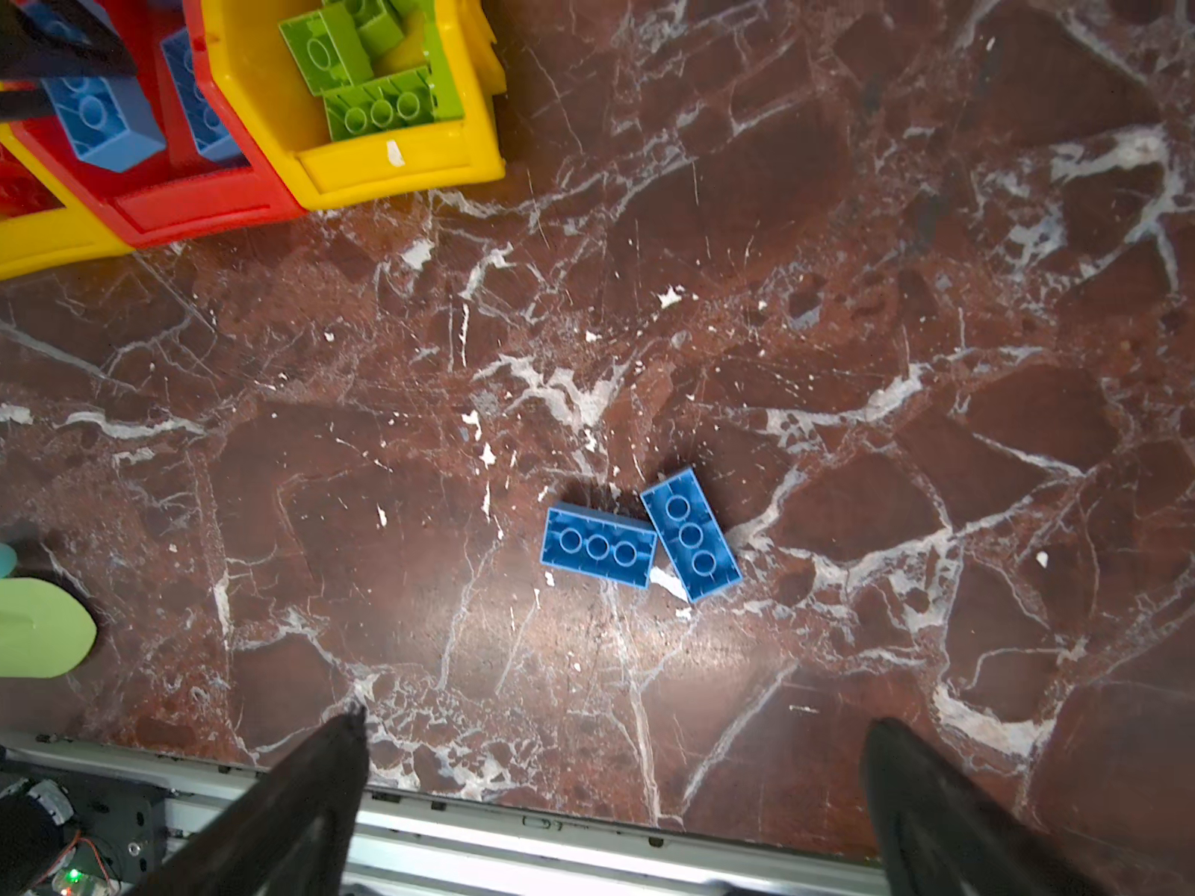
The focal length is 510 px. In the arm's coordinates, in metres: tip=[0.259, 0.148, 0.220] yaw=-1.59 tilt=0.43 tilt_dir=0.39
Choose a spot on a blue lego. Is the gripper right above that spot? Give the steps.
Blue lego: pixel (677, 505)
Spot straight below the gripper: (662, 520)
Gap right in the image ~ 0.009 m
Gap up in the image ~ 0.007 m
Image right, in the arm's axes = (cos(yaw), sin(yaw)) = (cos(-1.59), sin(-1.59)) = (-0.019, -1.000)
Image up, in the arm's axes = (-sin(yaw), cos(yaw)) = (1.000, -0.019)
Move = gap right * image right + gap up * image up = 0.009 * (-0.019, -1.000) + 0.007 * (1.000, -0.019) = (0.007, -0.009) m
Target = tip + move = (0.259, 0.148) + (0.007, -0.009) = (0.266, 0.139) m
Length of the move = sqrt(0.007**2 + (-0.009)**2) = 0.011 m
Lined up (within 0.02 m)? 0.011 < 0.02, so yes
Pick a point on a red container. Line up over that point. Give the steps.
Red container: pixel (179, 197)
Spot straight below the gripper: (662, 520)
Gap right in the image ~ -0.272 m
Gap up in the image ~ 0.171 m
Image right, in the arm's axes = (cos(yaw), sin(yaw)) = (cos(-1.59), sin(-1.59)) = (-0.019, -1.000)
Image up, in the arm's axes = (-sin(yaw), cos(yaw)) = (1.000, -0.019)
Move = gap right * image right + gap up * image up = -0.272 * (-0.019, -1.000) + 0.171 * (1.000, -0.019) = (0.176, 0.269) m
Target = tip + move = (0.259, 0.148) + (0.176, 0.269) = (0.435, 0.417) m
Length of the move = sqrt(0.176**2 + 0.269**2) = 0.321 m
Lined up before the move (within 0.02 m)? 0.321 >= 0.02, so no
